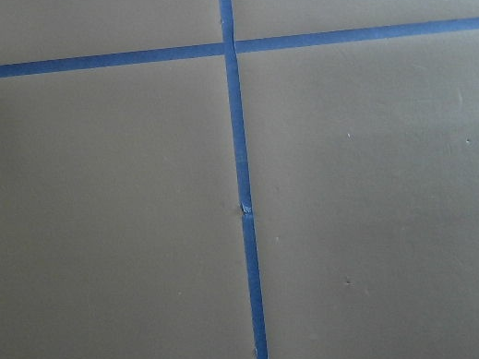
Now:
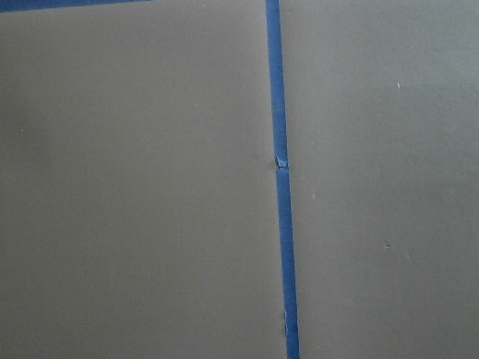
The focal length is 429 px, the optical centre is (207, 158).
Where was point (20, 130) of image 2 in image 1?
[2, 187]
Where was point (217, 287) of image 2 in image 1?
[191, 328]
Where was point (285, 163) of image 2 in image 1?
[250, 209]
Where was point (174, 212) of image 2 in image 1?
[148, 259]
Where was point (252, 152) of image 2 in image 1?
[219, 200]
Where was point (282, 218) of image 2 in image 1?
[249, 260]
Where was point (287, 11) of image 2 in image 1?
[245, 71]
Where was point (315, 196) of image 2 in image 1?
[278, 238]
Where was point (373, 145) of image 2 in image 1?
[329, 189]
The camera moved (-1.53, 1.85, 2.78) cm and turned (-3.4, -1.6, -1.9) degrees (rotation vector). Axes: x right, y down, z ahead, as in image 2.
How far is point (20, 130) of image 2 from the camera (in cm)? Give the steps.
Match in image 1: (2, 187)
Lens distortion: small
Without the rotation = (2, 187) rotated by (3.4, 1.6, 1.9) degrees = (16, 155)
Parallax in y = 155 - 130 = 25 px
Pixels from centre = 155 - 158 = -3 px
Depth = (focal length × move down - pixels from centre × move ahead) / parallax = (429 × 1.85 - (-3) × 2.78) / 25 = (793.65 - (-8.34)) / 25 = 801.99 / 25 = 32.1 cm
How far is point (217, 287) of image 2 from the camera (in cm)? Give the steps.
Match in image 1: (191, 328)
Lens distortion: small
Without the rotation = (191, 328) rotated by (3.4, 1.6, 1.9) degrees = (198, 299)
Parallax in x = 198 - 217 = -19 px
Pixels from centre = 198 - 207 = -9 px
Depth = (focal length × move right - pixels from centre × move ahead) / parallax = (429 × (-1.53) - (-9) × 2.78) / (-19) = (-656.37 - (-25.02)) / (-19) = -631.35 / (-19) = 33.2 cm
